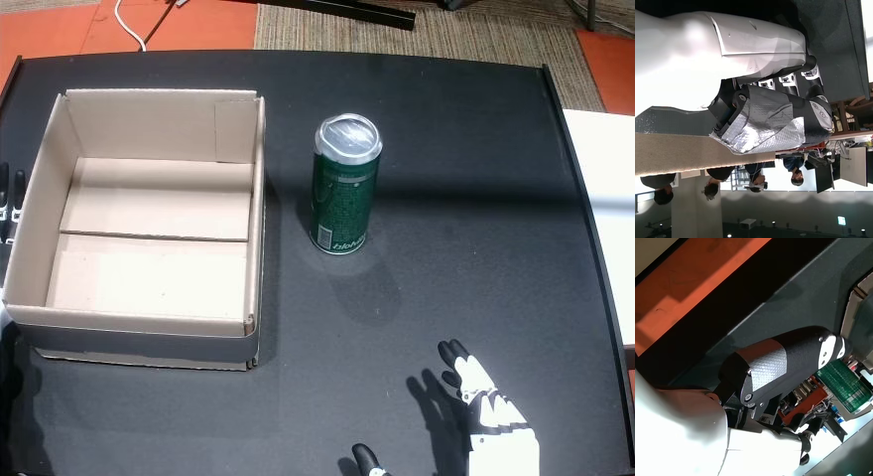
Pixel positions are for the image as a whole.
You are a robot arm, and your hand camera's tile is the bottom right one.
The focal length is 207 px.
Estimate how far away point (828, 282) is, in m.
0.204
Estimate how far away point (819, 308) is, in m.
0.237
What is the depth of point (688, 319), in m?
0.172
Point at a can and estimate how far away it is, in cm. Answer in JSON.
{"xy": [848, 388], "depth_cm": 34.7}
